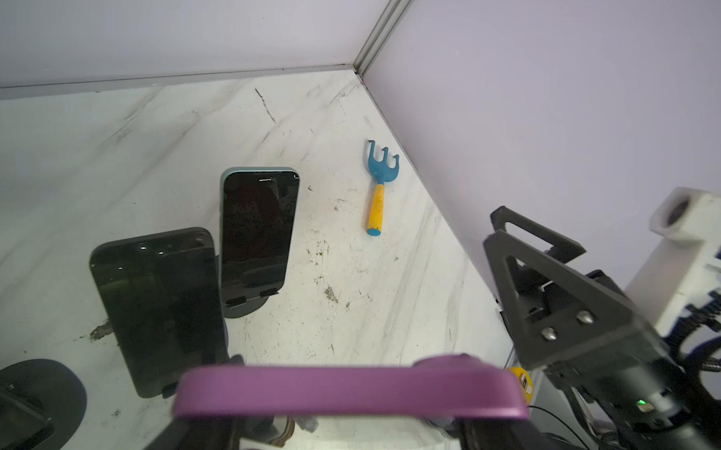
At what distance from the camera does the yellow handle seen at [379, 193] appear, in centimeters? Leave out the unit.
52.1
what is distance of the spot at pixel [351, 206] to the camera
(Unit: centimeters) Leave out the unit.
49.9
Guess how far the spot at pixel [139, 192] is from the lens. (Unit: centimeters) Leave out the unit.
32.4
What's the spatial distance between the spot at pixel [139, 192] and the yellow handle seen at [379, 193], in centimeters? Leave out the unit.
36.9
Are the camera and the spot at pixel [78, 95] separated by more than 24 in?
No
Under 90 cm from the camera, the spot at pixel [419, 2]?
Yes
